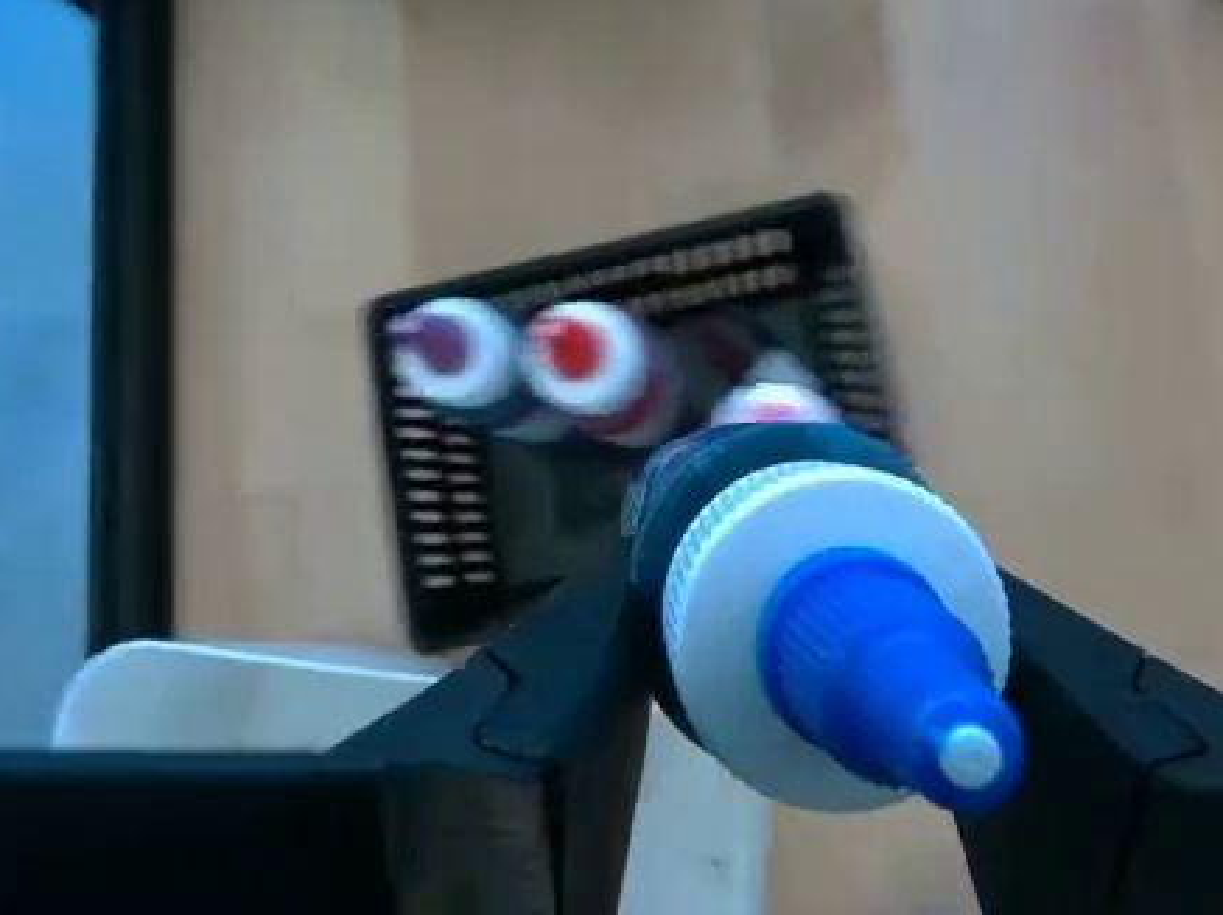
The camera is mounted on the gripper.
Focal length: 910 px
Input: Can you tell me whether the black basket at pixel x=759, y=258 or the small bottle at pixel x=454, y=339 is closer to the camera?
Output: the small bottle
